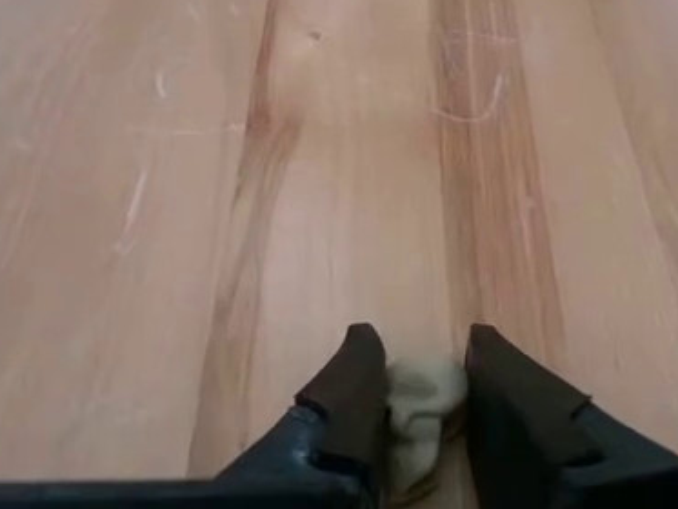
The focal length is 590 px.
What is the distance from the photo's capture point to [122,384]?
0.311 ft

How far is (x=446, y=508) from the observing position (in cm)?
8.3

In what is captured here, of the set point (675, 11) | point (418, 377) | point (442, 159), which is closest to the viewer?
point (418, 377)

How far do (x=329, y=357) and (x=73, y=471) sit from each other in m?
0.042

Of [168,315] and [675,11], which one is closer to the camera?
[168,315]

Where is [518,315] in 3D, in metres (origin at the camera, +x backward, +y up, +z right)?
(-0.098, -0.010, 0.030)

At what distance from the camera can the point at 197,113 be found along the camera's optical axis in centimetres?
12.4

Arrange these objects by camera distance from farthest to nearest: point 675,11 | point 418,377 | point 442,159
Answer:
point 675,11, point 442,159, point 418,377

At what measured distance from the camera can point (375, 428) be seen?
0.247 ft

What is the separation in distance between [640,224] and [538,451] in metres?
0.061

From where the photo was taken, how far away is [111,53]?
0.135 meters

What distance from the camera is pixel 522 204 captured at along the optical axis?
4.29 inches

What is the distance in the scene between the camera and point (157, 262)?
4.18 inches

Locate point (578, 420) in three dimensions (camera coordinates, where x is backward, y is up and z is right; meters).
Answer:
(-0.069, -0.020, 0.029)

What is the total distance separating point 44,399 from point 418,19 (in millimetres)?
111

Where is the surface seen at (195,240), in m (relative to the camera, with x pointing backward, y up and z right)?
(-0.108, 0.002, -0.026)

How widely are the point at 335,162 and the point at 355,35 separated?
38 mm

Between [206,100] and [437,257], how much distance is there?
60 millimetres

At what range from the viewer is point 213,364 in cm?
9.6

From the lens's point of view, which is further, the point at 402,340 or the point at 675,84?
the point at 675,84

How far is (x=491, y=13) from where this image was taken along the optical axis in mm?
138
